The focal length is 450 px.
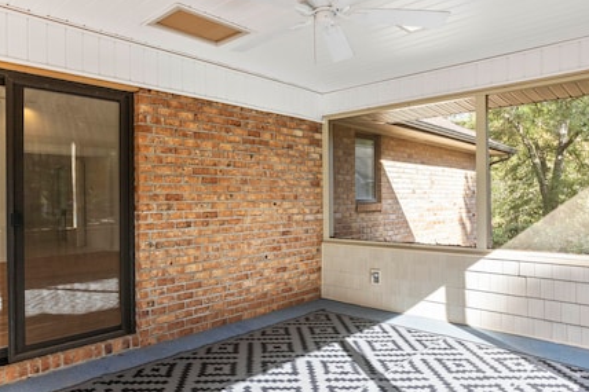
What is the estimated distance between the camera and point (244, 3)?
312 centimetres

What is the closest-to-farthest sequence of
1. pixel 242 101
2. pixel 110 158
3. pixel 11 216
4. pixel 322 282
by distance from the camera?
pixel 11 216, pixel 110 158, pixel 242 101, pixel 322 282

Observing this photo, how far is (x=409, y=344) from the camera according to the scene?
4.18 meters

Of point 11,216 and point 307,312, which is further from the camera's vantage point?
point 307,312

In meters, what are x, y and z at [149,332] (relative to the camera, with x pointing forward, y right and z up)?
(3.95, -1.32, -1.23)

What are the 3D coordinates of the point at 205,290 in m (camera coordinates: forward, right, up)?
(4.46, -0.90, -0.96)

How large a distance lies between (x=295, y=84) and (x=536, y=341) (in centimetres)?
367

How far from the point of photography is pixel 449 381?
337 cm

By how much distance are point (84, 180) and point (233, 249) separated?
5.77ft

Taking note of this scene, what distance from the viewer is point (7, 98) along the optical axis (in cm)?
315

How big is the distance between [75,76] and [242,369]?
268cm

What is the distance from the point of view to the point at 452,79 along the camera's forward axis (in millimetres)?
4947

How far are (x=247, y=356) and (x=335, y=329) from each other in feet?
3.79

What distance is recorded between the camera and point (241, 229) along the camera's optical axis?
489 centimetres

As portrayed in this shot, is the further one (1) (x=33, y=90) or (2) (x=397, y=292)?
(2) (x=397, y=292)

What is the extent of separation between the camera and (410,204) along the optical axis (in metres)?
6.94

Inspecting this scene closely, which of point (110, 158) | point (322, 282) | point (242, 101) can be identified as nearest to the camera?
point (110, 158)

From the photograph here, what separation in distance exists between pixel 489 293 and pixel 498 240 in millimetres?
545

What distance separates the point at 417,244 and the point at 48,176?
12.8 feet

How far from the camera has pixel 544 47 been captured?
4387 millimetres

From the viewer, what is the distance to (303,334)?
4.38m

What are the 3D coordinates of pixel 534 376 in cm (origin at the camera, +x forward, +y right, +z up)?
(353, 177, -134)

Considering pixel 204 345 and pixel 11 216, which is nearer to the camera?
pixel 11 216
